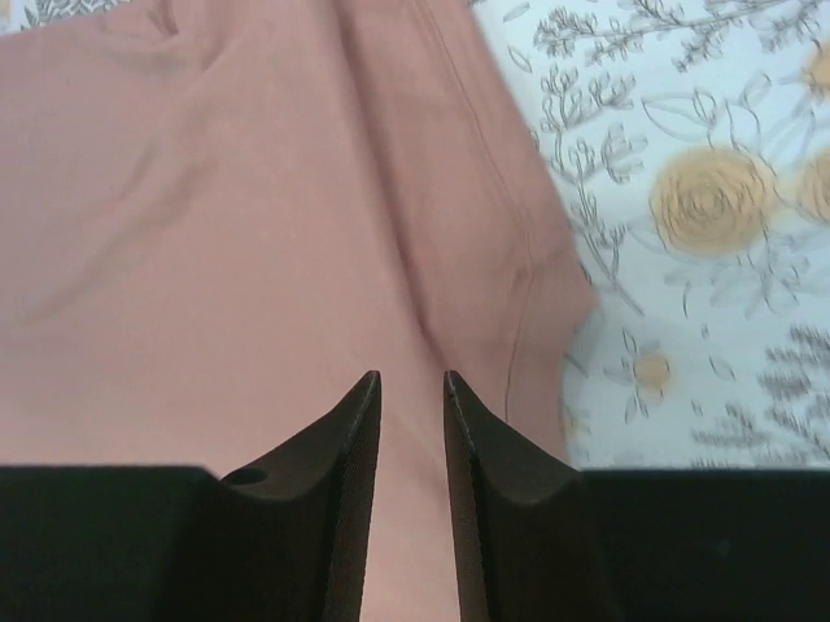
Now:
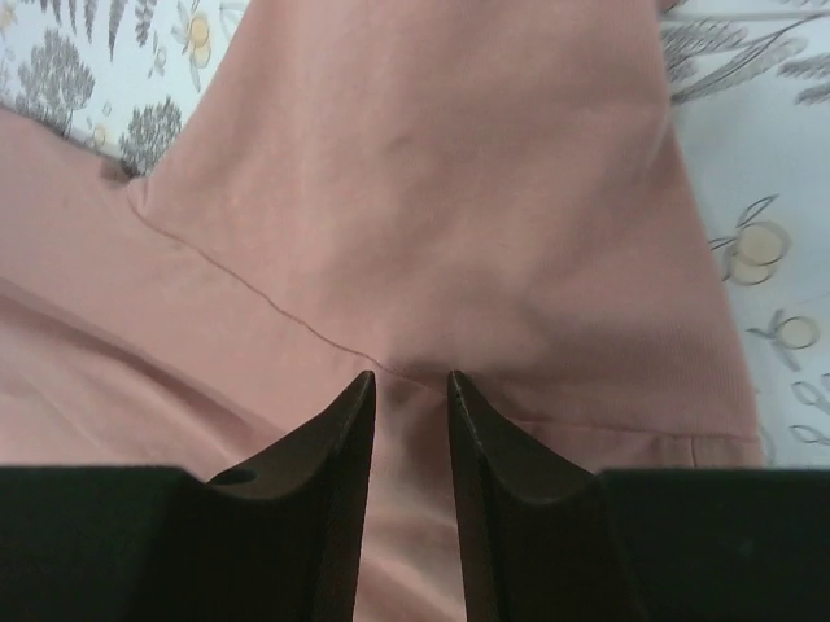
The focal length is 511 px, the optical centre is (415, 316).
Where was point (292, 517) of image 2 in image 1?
on the gripper
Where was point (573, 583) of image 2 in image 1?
on the gripper
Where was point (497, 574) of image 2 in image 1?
on the gripper
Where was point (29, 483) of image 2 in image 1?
on the gripper
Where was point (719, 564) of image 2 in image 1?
on the gripper
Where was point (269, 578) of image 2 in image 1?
on the gripper
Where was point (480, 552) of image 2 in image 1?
on the gripper
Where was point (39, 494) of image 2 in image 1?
on the gripper
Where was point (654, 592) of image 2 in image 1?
on the gripper
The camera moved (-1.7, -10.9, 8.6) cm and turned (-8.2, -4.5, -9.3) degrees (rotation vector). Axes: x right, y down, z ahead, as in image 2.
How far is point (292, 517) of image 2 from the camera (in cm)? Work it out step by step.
Match in image 1: it moves with the camera, so can't triangulate
Depth: about 5.2 cm
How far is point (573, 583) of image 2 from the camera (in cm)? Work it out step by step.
Match in image 1: it moves with the camera, so can't triangulate
Depth: about 4.2 cm
